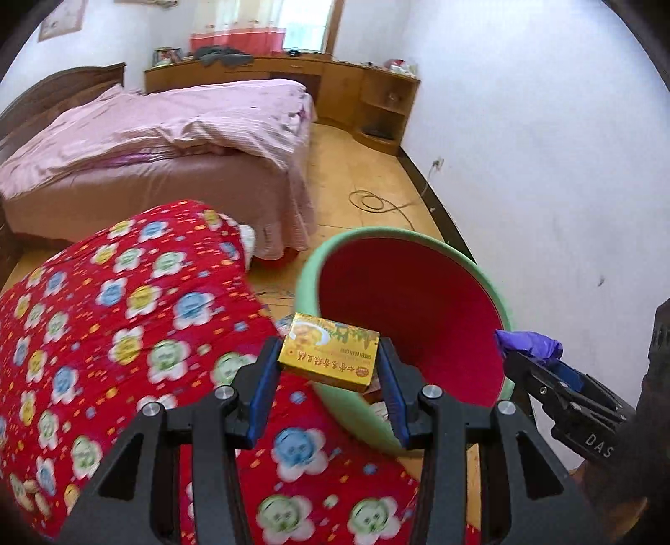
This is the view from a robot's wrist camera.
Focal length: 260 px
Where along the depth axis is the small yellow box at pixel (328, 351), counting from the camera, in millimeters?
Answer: 108 millimeters from the camera.
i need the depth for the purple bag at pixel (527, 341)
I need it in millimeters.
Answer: Around 144 millimeters.
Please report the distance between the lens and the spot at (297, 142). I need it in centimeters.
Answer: 76.4 centimeters or so.
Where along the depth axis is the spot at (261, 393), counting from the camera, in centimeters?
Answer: 8.0 centimeters, roughly.
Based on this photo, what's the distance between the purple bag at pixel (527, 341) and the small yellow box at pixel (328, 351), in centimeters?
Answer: 15.0 centimeters or so.
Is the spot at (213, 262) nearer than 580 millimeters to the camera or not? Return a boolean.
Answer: true
